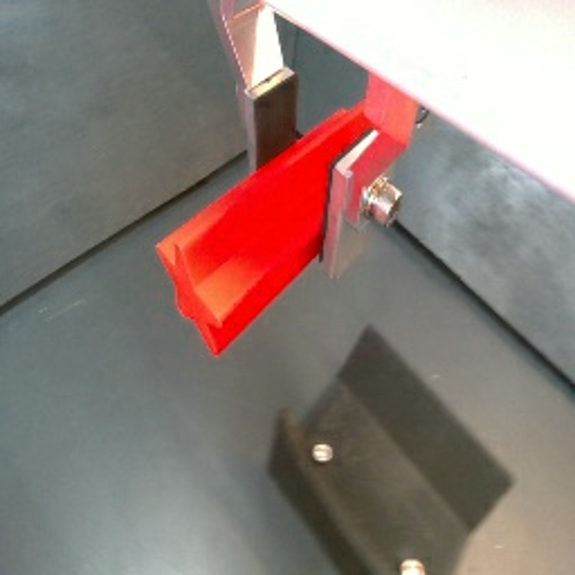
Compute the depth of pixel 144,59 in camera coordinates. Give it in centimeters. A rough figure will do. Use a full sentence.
The distance from the camera to pixel 144,59 is 32 cm.

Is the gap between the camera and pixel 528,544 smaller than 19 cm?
nope

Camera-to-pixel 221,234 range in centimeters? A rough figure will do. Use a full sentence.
Looking through the camera, pixel 221,234 is about 11 cm away.

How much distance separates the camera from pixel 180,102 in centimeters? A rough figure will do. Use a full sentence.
Pixel 180,102 appears at a camera distance of 34 cm.

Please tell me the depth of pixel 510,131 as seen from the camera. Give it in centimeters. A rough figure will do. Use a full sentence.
Measured from the camera, pixel 510,131 is 6 cm away.

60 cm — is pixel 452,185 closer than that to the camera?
yep

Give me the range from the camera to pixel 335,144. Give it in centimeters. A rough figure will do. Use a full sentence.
From the lens, pixel 335,144 is about 14 cm away.

